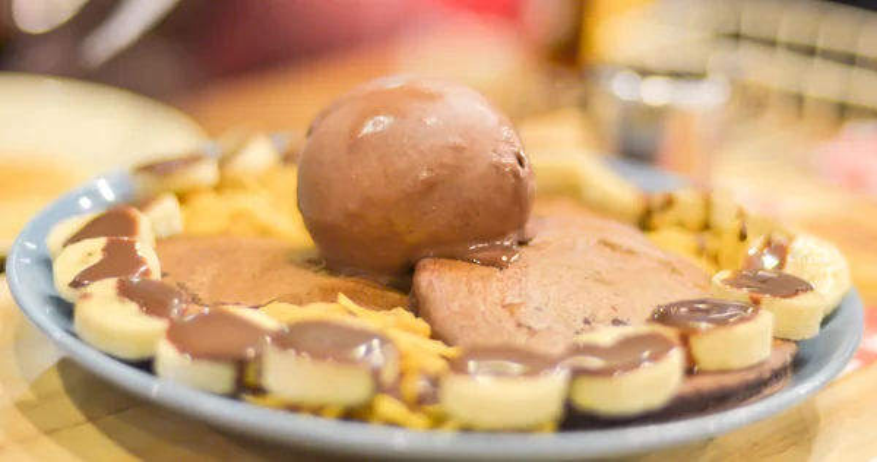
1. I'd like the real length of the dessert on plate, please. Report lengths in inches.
8.6 in.
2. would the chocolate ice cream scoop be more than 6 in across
No.
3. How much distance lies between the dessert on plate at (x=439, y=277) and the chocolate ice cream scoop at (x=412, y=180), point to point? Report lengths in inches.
1.1 in.
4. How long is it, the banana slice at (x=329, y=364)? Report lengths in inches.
1.2 in.
